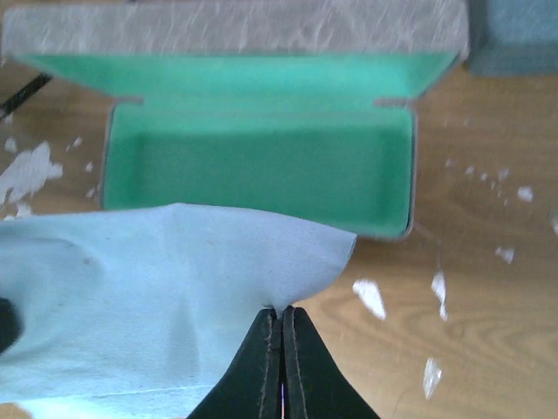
Of pixel (489, 329) and pixel (26, 236), the one farther from the camera is pixel (489, 329).
The picture puts pixel (159, 82) at a depth of 170 mm.
The distance from the camera to pixel (445, 252) is 170 mm.
Pixel (520, 326) appears at a camera distance of 162 mm.
Pixel (395, 360) appears at a camera distance of 170 mm.
Pixel (373, 151) appears at a camera distance of 178 mm.
